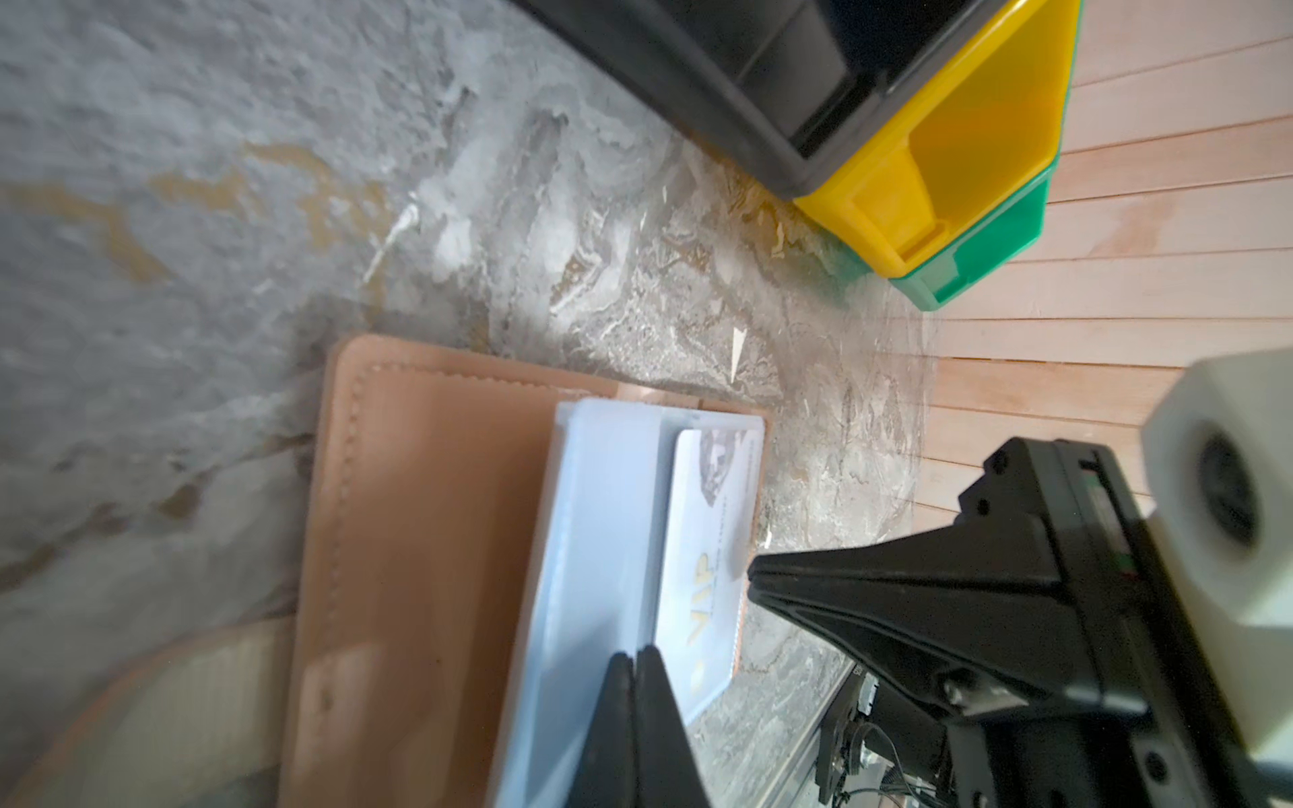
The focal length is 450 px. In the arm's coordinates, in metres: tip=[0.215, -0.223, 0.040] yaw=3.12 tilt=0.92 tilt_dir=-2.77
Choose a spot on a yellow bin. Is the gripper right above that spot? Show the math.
Yellow bin: pixel (972, 139)
Going straight down, the gripper lands at: (551, 620)
Offset right in the picture ≈ 0.176 m
Offset up in the picture ≈ 0.140 m
Picture right, in the arm's axes = (cos(yaw), sin(yaw)) = (cos(3.12), sin(3.12)) = (-1.000, 0.022)
Picture up, in the arm's axes = (-sin(yaw), cos(yaw)) = (-0.022, -1.000)
Move = offset right × picture right + offset up × picture up = 0.176 × (-1.000, 0.022) + 0.140 × (-0.022, -1.000) = (-0.179, -0.136) m
Goal = tip + move = (0.215, -0.223) + (-0.179, -0.136) = (0.036, -0.359) m
Length of the move = √((-0.179)² + (-0.136)²) = 0.225 m
Lined up (within 0.02 m)? 0.225 ≥ 0.02, so no
